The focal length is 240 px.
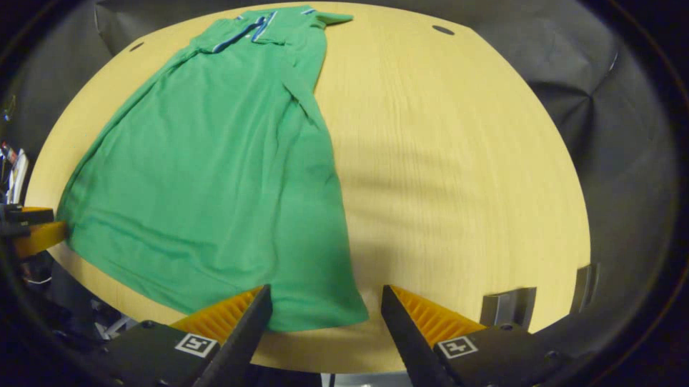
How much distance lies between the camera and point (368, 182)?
17.5 cm

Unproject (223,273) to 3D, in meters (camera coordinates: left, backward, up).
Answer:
(0.083, -0.135, -0.063)

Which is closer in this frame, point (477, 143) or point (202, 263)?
point (202, 263)

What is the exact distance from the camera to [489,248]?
0.160 meters

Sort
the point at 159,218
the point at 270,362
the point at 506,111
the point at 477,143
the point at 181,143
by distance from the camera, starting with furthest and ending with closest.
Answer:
1. the point at 506,111
2. the point at 477,143
3. the point at 181,143
4. the point at 159,218
5. the point at 270,362

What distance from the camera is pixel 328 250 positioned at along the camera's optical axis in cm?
14.9

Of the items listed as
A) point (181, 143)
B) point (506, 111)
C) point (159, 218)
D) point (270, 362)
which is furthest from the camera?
point (506, 111)

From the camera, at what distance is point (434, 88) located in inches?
9.36

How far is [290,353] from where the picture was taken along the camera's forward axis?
119mm

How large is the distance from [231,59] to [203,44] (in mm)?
98

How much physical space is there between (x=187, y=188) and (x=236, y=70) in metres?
0.179

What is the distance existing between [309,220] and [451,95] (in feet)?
0.773

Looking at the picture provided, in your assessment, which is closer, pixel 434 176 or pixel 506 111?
pixel 434 176

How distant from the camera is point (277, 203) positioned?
0.157m

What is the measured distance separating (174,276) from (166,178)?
0.094 m

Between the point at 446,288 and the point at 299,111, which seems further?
the point at 299,111

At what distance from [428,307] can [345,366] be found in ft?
0.263

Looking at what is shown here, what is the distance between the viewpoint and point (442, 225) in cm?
16.5

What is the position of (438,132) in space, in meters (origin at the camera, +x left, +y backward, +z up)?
(-0.093, -0.205, 0.067)

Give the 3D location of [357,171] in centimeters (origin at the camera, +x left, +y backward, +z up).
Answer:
(-1.0, -17.7, 1.9)

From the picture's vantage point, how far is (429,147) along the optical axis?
19.5 cm

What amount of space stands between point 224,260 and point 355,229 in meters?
0.097

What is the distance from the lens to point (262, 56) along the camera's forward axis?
234mm
